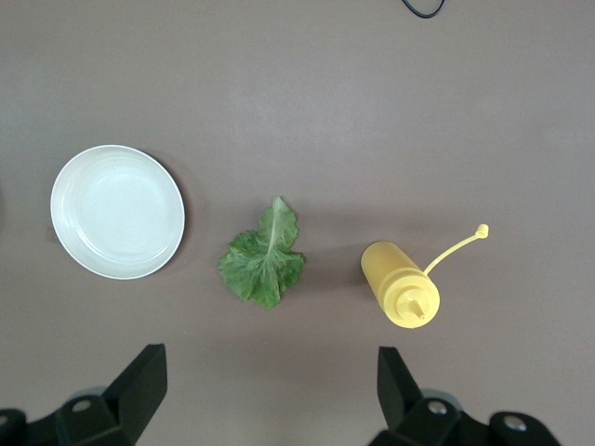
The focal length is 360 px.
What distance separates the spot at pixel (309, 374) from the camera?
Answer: About 58.8 cm.
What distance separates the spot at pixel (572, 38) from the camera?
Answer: About 48.9 cm.
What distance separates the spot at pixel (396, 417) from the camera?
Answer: About 11.9 cm.
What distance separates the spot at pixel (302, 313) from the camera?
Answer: About 57.0 cm.
